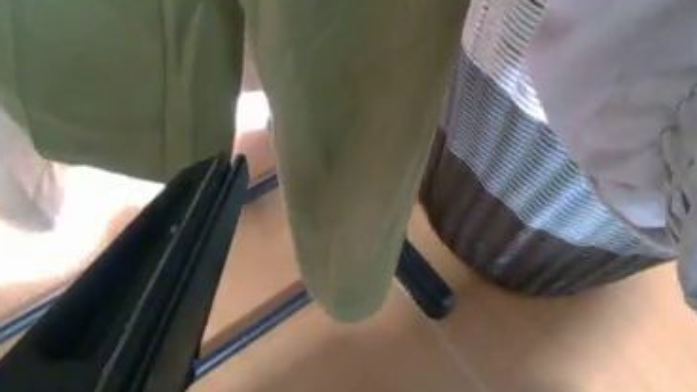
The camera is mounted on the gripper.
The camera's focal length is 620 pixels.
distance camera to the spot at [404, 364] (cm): 76.5
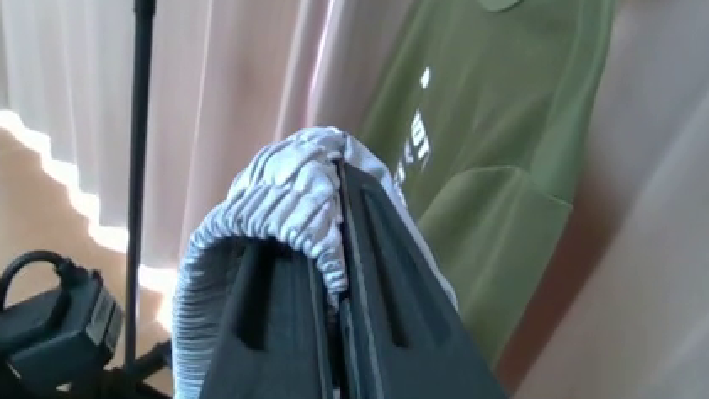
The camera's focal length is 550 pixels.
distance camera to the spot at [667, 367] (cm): 56.9
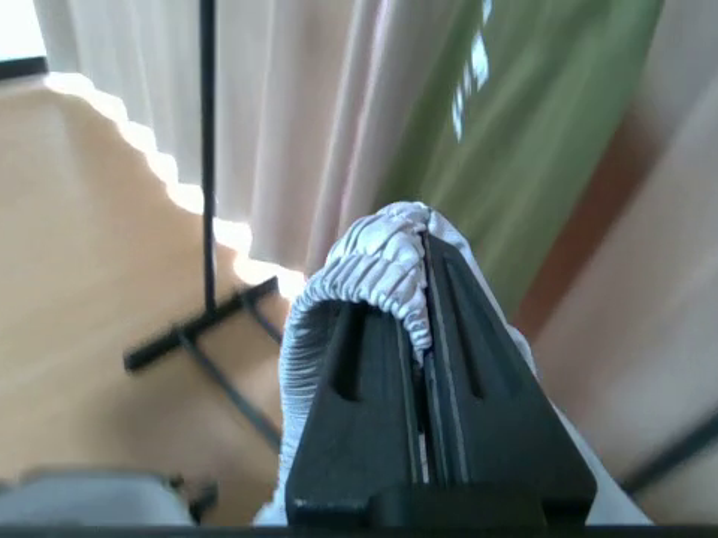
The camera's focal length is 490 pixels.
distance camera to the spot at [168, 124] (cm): 113.9
